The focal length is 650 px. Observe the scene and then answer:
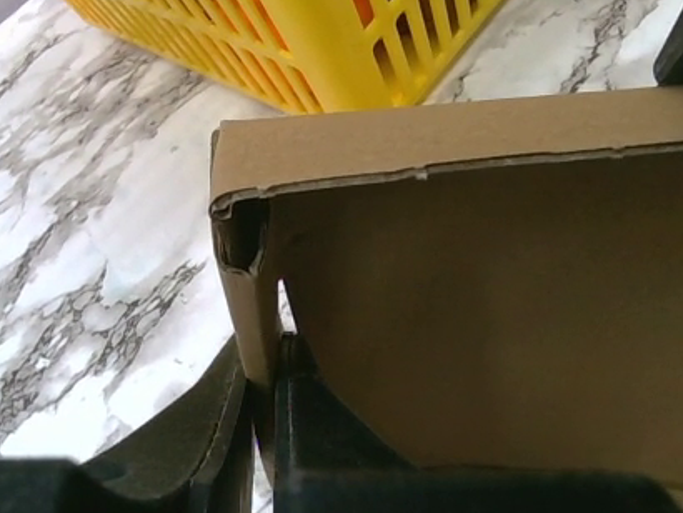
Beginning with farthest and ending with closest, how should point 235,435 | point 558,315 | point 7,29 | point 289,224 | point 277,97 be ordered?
point 7,29 > point 277,97 > point 558,315 > point 289,224 > point 235,435

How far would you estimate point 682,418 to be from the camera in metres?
0.17

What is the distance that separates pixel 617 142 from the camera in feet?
0.28

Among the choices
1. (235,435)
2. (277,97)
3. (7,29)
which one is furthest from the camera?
(7,29)

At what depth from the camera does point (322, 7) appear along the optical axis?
217 millimetres

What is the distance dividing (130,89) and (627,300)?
0.33 metres

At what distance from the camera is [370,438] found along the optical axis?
0.286ft

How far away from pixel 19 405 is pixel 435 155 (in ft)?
0.90

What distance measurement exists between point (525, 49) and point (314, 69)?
0.378ft

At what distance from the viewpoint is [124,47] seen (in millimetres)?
414

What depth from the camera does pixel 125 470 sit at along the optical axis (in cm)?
7.1

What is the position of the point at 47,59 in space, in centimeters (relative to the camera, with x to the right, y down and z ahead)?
(-20.3, -13.6, 43.7)

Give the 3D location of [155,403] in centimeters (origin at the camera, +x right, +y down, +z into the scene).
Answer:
(-7.9, 6.3, 27.2)

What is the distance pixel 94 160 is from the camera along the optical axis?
36.6 centimetres

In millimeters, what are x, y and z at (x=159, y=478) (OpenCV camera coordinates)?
(-20, 24, 70)

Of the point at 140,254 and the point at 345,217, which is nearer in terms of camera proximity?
the point at 345,217

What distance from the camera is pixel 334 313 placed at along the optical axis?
0.15 metres

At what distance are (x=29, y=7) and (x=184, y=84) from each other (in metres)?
0.20

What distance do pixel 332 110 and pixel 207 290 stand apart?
0.320 ft

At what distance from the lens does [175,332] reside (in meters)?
0.29

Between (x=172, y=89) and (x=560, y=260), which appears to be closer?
(x=560, y=260)

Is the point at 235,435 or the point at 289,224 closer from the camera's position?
the point at 235,435
